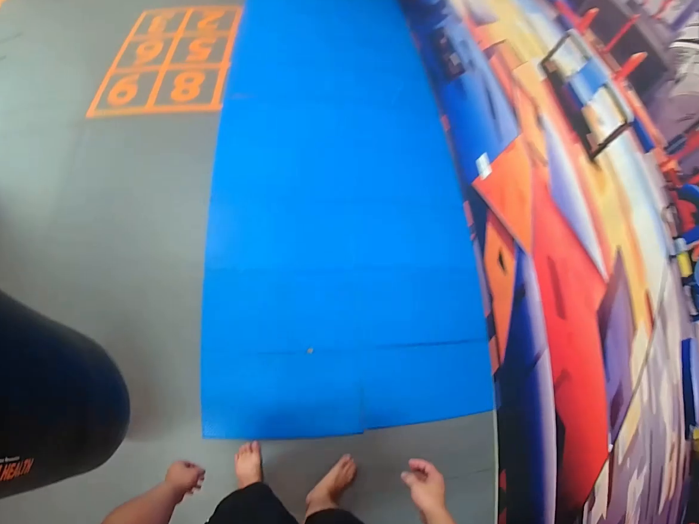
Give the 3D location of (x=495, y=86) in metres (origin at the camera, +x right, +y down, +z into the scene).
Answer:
(0.699, -0.834, 1.501)

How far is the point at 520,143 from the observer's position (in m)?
1.39

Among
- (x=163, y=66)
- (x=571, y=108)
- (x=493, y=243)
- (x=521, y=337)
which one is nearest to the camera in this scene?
(x=571, y=108)

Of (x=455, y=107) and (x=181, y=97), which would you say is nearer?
(x=181, y=97)

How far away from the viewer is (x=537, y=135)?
1.27m

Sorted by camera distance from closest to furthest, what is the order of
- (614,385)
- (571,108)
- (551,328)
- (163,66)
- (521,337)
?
1. (614,385)
2. (571,108)
3. (551,328)
4. (521,337)
5. (163,66)

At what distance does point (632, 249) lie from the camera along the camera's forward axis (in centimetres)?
85.0

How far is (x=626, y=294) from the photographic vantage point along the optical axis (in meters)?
0.86

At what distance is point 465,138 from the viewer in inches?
71.42

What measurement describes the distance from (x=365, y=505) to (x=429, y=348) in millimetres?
688

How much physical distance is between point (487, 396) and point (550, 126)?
1166 millimetres

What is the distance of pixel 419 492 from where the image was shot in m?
0.56

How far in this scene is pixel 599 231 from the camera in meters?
0.98

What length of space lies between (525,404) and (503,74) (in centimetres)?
142.8

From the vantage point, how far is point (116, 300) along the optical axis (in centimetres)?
118.3

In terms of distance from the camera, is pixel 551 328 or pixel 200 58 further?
pixel 200 58

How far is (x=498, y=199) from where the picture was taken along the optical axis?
1550 millimetres

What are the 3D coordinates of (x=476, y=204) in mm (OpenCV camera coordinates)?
(625, -288, 1719)

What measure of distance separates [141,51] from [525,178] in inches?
91.25

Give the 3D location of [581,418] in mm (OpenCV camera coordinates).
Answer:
(790, 507, 969)

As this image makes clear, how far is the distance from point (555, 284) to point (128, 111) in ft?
7.02

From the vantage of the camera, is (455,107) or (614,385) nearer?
(614,385)

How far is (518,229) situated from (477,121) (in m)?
0.63
